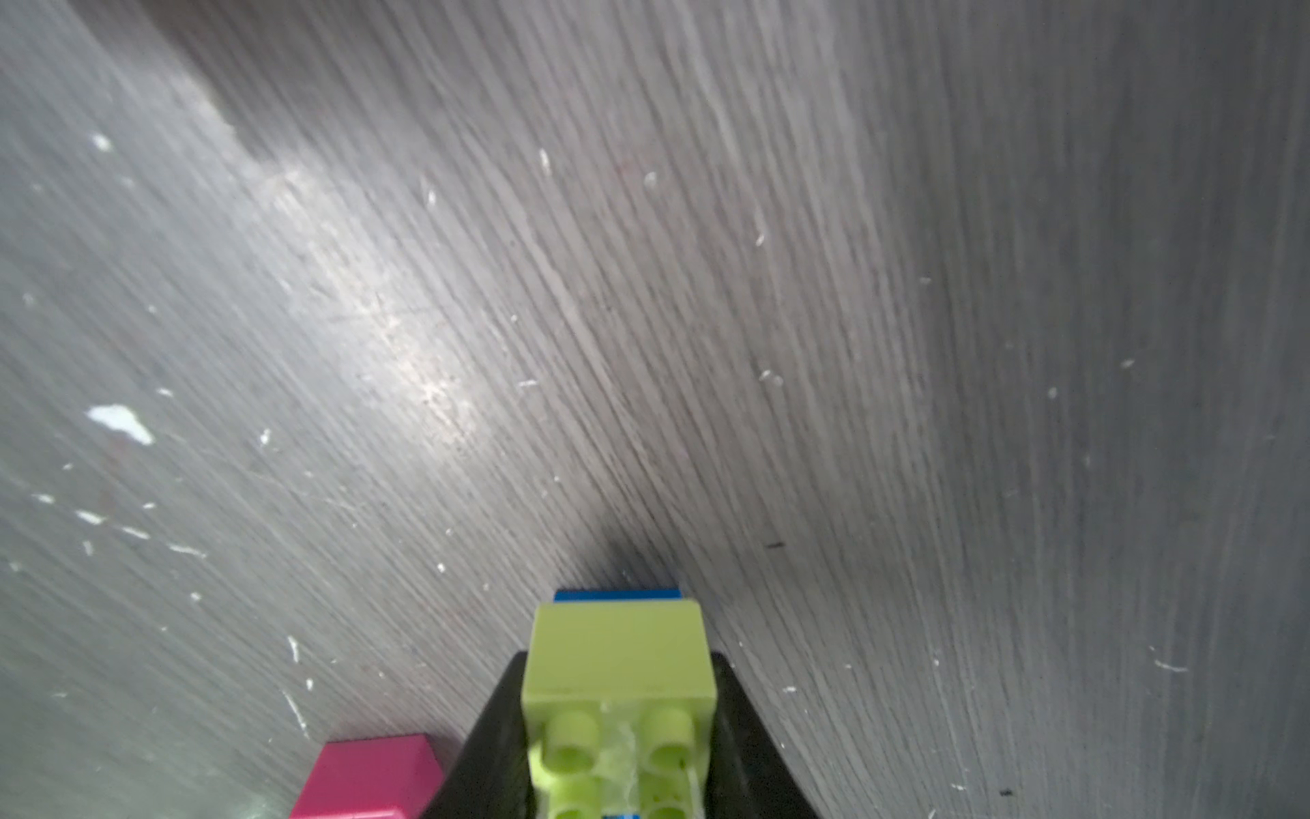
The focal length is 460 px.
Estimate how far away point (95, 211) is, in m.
0.076
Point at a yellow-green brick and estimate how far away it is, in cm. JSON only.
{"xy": [621, 695], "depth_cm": 7.4}
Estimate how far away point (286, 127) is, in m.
0.071
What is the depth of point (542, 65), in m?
0.068
